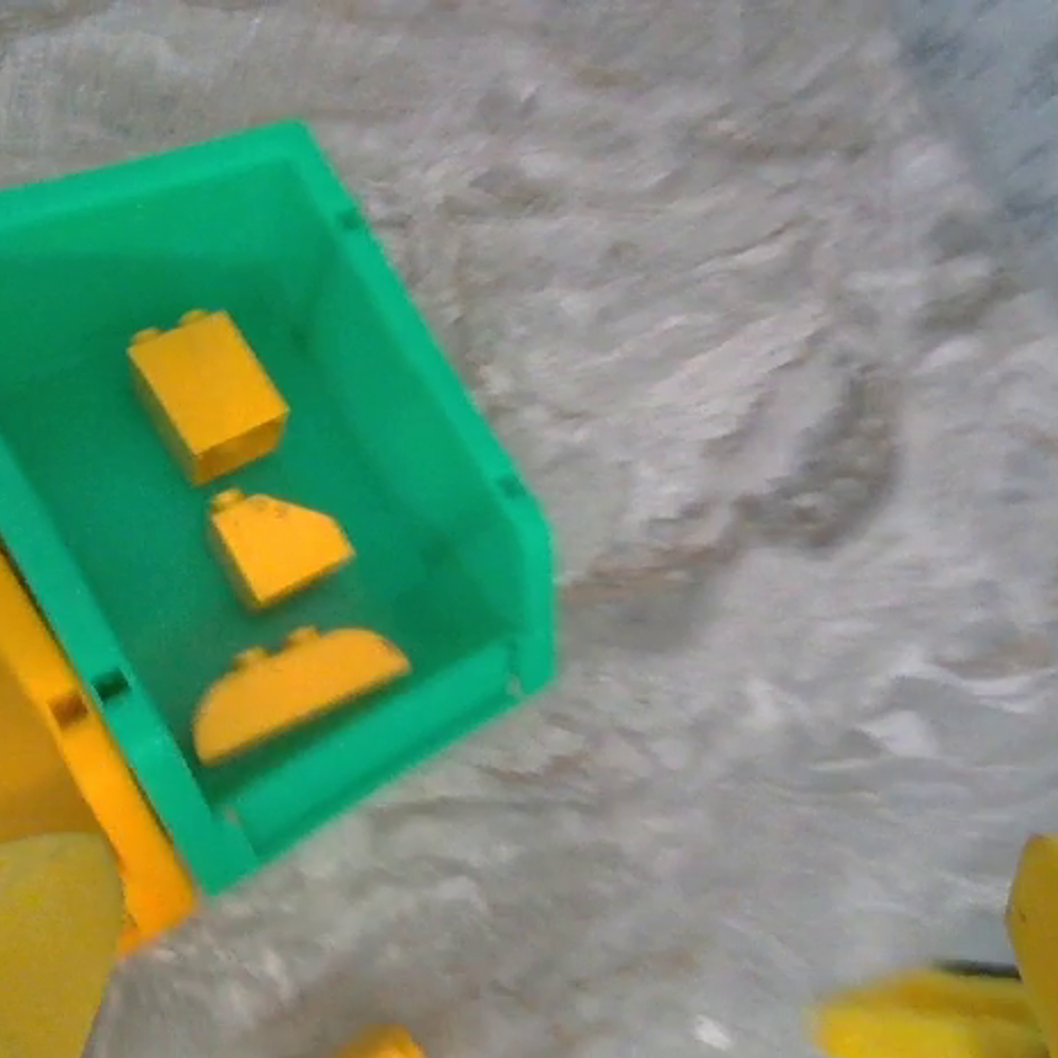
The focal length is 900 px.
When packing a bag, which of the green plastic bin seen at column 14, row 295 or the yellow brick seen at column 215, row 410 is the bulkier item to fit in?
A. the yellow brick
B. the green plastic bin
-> B
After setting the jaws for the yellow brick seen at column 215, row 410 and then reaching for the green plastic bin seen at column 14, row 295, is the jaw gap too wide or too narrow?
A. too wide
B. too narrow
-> B
